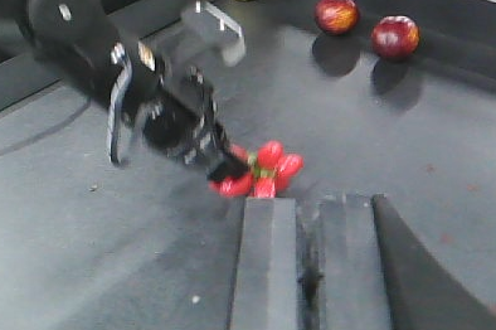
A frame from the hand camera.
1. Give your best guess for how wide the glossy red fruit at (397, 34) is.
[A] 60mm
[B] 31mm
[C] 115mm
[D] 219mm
[A] 60mm
